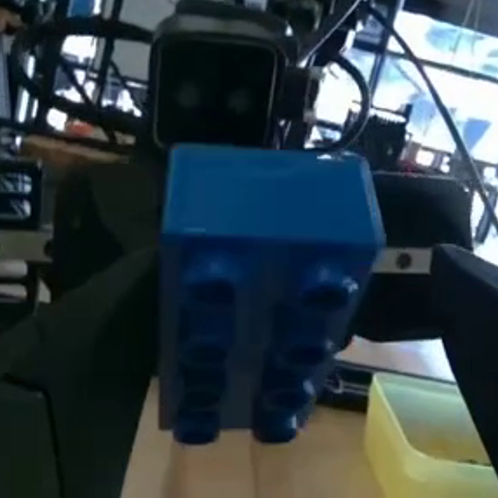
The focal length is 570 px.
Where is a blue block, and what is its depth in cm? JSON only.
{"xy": [270, 227], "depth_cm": 8.6}
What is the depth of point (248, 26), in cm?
21.4
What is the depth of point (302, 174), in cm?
9.4
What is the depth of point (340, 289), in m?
0.089
